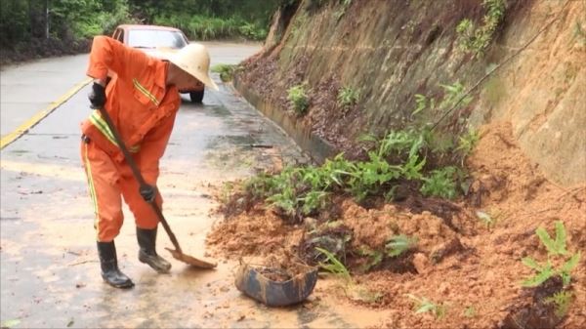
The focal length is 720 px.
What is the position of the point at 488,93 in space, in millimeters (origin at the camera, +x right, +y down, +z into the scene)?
(1646, -599, 6027)

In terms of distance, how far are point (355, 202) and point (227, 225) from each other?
3.59 feet

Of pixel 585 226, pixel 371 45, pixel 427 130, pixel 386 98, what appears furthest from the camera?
pixel 371 45

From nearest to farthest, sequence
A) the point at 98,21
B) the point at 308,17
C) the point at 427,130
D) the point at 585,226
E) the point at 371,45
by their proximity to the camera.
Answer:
the point at 585,226
the point at 427,130
the point at 371,45
the point at 308,17
the point at 98,21

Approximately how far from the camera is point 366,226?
4.96m

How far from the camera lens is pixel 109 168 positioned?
15.9ft

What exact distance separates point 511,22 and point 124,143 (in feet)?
11.6

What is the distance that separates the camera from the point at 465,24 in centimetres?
682

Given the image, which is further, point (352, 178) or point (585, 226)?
point (352, 178)

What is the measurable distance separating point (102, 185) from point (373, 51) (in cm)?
524

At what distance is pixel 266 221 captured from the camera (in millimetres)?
5680

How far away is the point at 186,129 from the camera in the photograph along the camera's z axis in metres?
11.6

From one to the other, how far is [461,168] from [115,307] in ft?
9.10

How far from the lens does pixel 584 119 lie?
4793 mm

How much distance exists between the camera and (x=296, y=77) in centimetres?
1256

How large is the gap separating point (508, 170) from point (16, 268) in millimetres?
3590

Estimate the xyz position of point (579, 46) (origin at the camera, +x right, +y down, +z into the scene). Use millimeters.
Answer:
(2064, -851, 5164)

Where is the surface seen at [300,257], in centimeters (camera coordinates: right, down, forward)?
(5, 63, 489)

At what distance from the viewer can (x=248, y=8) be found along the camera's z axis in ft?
66.9

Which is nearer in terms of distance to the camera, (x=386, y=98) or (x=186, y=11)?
(x=386, y=98)

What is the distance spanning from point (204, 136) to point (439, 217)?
6533 mm

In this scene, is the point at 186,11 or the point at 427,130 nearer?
the point at 427,130

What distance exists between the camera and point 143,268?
516cm
